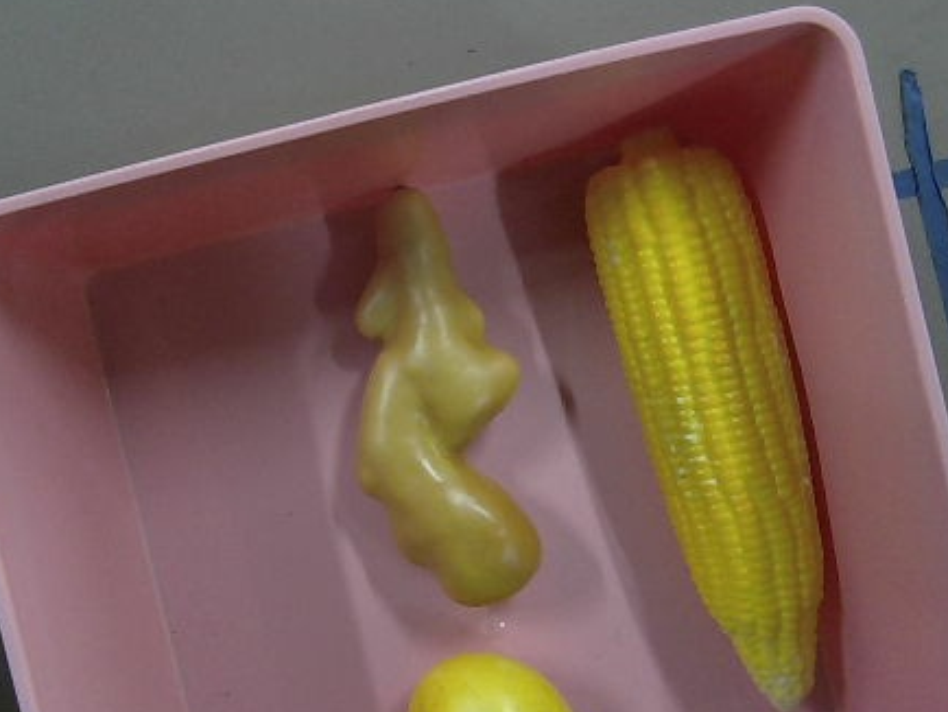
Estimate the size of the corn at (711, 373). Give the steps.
Actual size ≈ 18.5 cm
Edge pixels: (644, 136), (804, 695)
Size in pixels = √((804 − 644)² + (695 − 136)²) = 581 px
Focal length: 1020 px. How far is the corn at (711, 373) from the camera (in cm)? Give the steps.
Distance = focal length × actual size ÷ size in pixels = 1020 × 18.5 ÷ 581 = 32.5 cm
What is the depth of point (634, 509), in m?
0.352
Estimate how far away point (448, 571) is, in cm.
32.3
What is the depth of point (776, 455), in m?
0.307
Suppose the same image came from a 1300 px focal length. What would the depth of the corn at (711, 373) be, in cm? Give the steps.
Distance = focal length × actual size ÷ size in pixels = 1300 × 18.5 ÷ 581 = 41.4 cm
